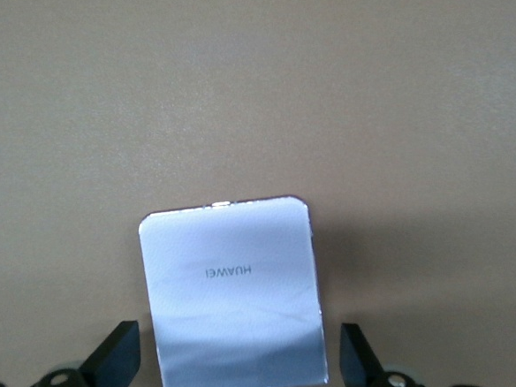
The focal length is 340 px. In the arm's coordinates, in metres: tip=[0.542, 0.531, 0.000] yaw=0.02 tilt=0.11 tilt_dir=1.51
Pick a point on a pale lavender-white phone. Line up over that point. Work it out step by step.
Pale lavender-white phone: at (232, 294)
Where the gripper would land: (243, 331)
Gap right in the picture ≈ -0.004 m
Gap up in the picture ≈ 0.023 m
Picture right, in the arm's axes = (cos(yaw), sin(yaw)) = (cos(0.02), sin(0.02)) = (1.000, 0.020)
Picture up, in the arm's axes = (-sin(yaw), cos(yaw)) = (-0.020, 1.000)
Move = gap right × picture right + gap up × picture up = -0.004 × (1.000, 0.020) + 0.023 × (-0.020, 1.000) = (-0.004, 0.023) m
New position = tip + move = (0.542, 0.531) + (-0.004, 0.023) = (0.538, 0.554) m
Distance to move = √((-0.004)² + 0.023²) = 0.023 m
Lined up already (within 0.02 m)? 0.023 ≥ 0.02, so no
